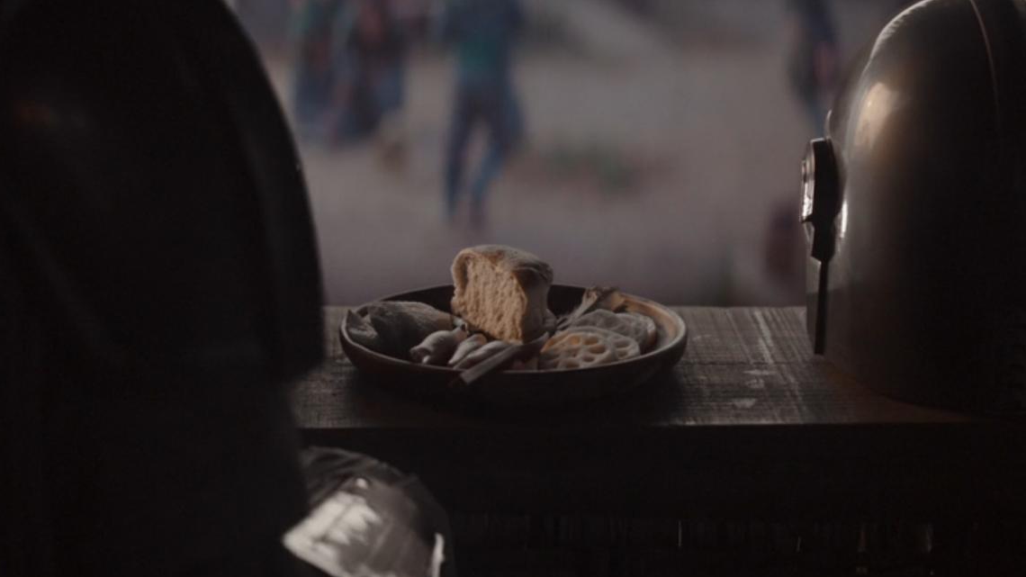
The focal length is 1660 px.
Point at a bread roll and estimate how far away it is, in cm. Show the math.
Pixel: (501, 291)
Endpoints: (454, 255), (546, 327)
Size in the image = sqrt((546 - 454)^2 + (327 - 255)^2) = 117 px
True size ≈ 8.9 cm
Distance = focal length * true size / size in the image = 1660 * 8.9 / 117 = 126.3 cm
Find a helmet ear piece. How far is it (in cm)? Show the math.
Pixel: (820, 229)
Endpoints: (816, 352), (822, 138)
Size in the image = sqrt((822 - 816)^2 + (352 - 138)^2) = 214 px
True size ≈ 16.3 cm
Distance = focal length * true size / size in the image = 1660 * 16.3 / 214 = 126.4 cm
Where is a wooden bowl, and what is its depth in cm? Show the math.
Pixel: (525, 379)
Endpoints: (355, 365), (683, 354)
Size in the image = sqrt((683 - 355)^2 + (365 - 354)^2) = 328 px
True size ≈ 23.1 cm
Distance = focal length * true size / size in the image = 1660 * 23.1 / 328 = 116.9 cm
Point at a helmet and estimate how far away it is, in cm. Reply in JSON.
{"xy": [982, 208], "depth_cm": 115.3}
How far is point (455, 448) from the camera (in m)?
1.137
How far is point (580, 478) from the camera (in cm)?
114.0
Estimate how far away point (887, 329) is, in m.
1.206
